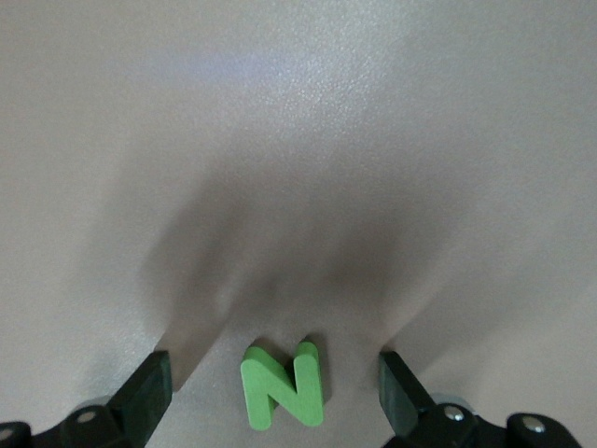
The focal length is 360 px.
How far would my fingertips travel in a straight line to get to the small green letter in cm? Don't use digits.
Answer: Three centimetres.
